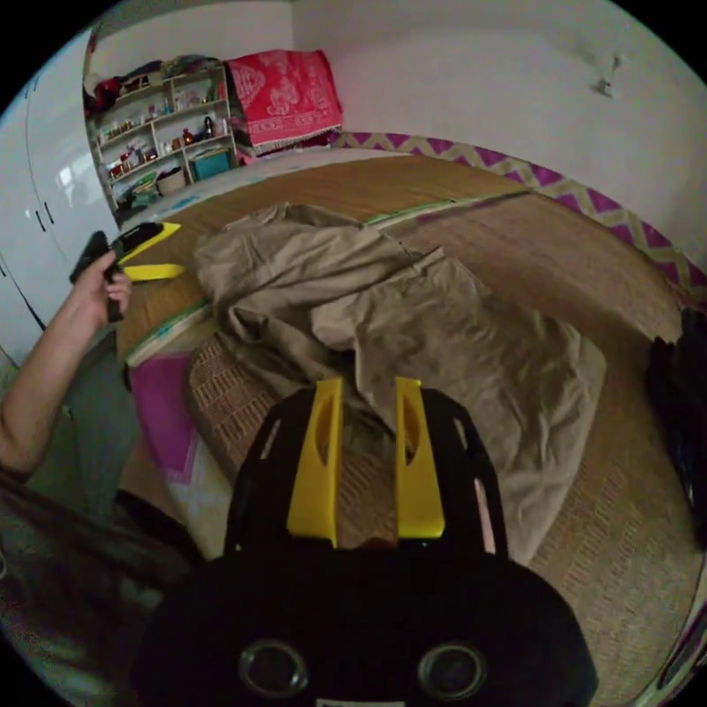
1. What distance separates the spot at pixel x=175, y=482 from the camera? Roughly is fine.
208 millimeters
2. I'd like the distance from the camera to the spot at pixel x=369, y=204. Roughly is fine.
634 millimeters
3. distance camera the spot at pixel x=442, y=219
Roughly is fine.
574 millimeters
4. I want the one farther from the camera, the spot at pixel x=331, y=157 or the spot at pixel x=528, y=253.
The spot at pixel x=331, y=157
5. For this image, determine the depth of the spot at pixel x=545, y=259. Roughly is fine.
468 millimeters
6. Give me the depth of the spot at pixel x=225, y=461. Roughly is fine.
222 millimeters
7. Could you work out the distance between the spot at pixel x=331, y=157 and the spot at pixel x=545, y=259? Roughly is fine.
1510 millimeters
